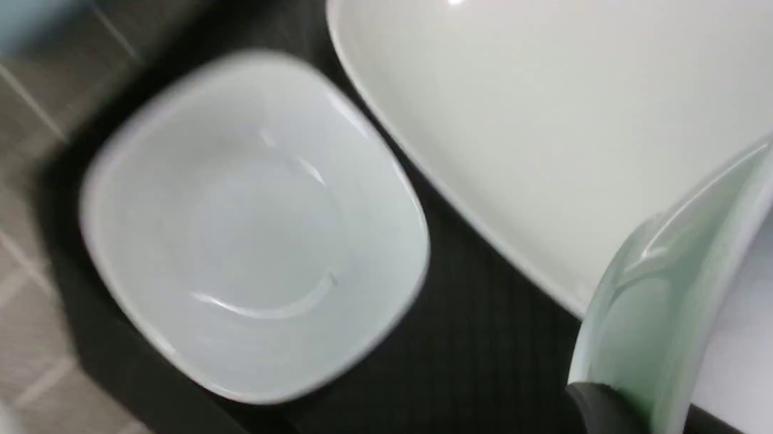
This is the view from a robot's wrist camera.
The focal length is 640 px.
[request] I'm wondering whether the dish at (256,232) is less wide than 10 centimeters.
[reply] No
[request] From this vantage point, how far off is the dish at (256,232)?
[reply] Looks like 279 millimeters.
